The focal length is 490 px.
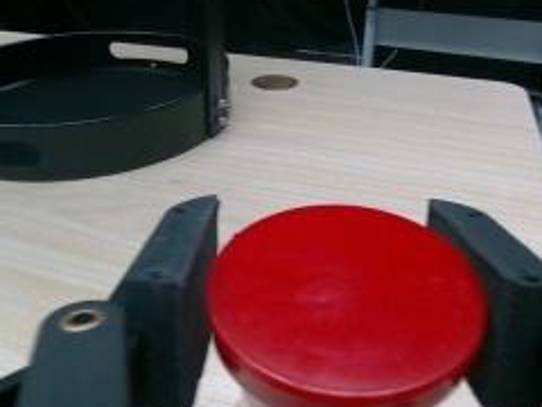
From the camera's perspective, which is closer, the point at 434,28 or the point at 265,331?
the point at 265,331

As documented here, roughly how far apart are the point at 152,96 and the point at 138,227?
222mm

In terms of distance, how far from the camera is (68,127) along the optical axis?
0.318 meters

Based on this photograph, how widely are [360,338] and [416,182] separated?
0.288 m

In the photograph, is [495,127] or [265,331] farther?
[495,127]

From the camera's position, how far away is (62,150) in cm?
32.6

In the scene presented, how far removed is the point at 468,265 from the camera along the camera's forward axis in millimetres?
80

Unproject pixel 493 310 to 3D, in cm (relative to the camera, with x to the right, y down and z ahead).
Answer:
(3.4, 1.6, 7.3)

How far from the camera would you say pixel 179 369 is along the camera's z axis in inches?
2.85

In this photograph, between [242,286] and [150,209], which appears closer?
[242,286]

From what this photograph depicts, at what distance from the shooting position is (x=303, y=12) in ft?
7.282

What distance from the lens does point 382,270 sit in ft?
0.255

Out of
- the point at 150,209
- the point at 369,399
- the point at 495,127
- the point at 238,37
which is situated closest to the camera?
the point at 369,399

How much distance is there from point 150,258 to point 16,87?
0.499 meters

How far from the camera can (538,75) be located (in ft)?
6.908

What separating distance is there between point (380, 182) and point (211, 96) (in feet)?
0.473

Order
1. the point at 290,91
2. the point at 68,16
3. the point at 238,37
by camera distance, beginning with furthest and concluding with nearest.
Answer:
1. the point at 238,37
2. the point at 68,16
3. the point at 290,91

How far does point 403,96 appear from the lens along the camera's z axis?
1.574 ft

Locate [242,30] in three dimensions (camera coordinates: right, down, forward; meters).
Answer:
(-0.130, -0.804, 2.284)

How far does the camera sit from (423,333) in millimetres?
66

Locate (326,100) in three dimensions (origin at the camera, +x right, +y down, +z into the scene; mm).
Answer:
(53, -98, 468)

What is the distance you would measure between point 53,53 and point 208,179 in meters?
0.290
